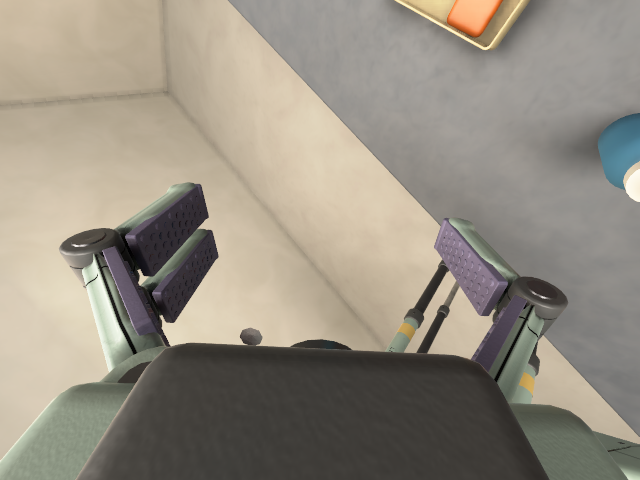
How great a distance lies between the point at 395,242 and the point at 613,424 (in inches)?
54.88

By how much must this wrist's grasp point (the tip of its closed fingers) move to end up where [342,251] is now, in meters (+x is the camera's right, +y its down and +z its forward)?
(0.176, 0.097, 1.842)

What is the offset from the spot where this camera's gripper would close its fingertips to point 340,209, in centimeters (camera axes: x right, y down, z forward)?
(14.4, -21.1, 164.8)

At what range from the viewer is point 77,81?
6.618 feet

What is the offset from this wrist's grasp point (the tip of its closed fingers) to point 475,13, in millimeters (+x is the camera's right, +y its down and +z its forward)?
(221, -318, 226)

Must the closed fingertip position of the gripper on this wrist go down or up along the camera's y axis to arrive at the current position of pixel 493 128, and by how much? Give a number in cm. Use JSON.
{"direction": "up", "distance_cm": 18.2}

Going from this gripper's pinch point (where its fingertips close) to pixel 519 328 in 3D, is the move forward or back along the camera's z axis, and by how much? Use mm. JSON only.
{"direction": "back", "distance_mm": 61}

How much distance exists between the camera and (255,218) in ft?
7.485

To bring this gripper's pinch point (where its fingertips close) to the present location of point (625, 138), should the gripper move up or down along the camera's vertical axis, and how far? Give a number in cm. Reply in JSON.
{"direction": "up", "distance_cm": 10.1}

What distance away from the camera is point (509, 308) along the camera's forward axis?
0.254 feet

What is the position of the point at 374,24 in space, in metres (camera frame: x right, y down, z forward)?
(0.101, -0.400, 0.463)

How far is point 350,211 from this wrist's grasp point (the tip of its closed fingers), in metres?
1.622

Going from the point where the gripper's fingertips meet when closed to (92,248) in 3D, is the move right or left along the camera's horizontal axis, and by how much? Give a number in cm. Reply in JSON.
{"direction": "left", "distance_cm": 6.9}

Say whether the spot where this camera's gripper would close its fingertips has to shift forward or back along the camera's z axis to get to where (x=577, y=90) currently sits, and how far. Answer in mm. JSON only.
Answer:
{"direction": "forward", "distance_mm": 212}

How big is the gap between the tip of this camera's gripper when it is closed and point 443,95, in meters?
0.457

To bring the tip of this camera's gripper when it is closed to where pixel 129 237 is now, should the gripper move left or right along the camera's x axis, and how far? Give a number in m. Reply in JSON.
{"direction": "left", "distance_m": 0.064}

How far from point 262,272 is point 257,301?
24.5 cm

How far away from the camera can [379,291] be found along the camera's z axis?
191.3 centimetres

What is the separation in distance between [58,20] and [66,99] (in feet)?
1.925

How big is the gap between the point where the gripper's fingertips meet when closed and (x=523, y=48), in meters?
0.456
